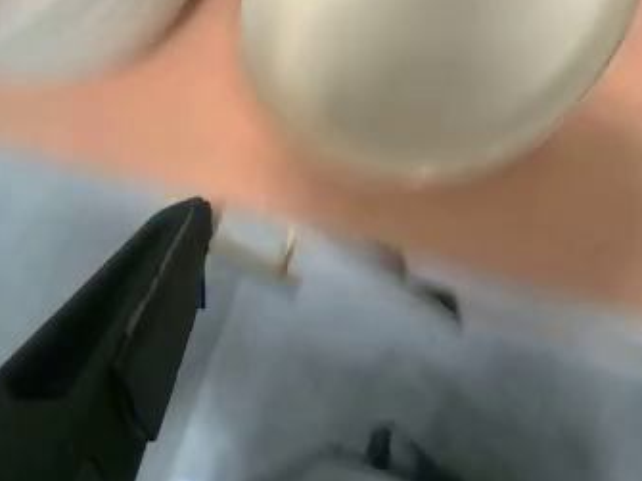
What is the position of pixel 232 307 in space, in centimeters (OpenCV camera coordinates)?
(-14.4, 11.4, 109.3)

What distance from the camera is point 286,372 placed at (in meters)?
1.029

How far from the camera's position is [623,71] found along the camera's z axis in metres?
0.198

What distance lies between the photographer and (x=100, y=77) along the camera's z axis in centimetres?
28.1

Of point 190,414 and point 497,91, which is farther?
point 190,414

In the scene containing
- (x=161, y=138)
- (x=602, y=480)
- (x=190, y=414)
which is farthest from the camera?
(x=190, y=414)

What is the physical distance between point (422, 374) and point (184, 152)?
0.746 meters

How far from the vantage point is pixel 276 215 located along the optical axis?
225mm

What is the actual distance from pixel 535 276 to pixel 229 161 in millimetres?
121

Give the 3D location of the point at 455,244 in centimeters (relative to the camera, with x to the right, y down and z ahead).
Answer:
(4.4, 0.1, 19.8)

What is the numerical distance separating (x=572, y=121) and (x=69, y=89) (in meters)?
0.210

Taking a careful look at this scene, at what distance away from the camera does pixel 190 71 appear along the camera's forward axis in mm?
264

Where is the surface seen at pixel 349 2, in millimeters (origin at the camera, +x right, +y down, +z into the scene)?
(12, -95, 248)

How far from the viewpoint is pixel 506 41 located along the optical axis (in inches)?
8.57

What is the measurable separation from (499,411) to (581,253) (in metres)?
0.745

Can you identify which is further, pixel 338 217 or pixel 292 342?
pixel 292 342

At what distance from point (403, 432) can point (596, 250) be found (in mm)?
799

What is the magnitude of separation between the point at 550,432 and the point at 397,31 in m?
0.741

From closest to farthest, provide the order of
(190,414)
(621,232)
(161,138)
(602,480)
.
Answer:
(621,232) → (161,138) → (602,480) → (190,414)

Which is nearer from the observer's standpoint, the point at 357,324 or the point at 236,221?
the point at 236,221

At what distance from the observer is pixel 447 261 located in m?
0.197

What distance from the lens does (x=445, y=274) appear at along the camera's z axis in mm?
196

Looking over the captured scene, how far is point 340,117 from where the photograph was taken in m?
0.230
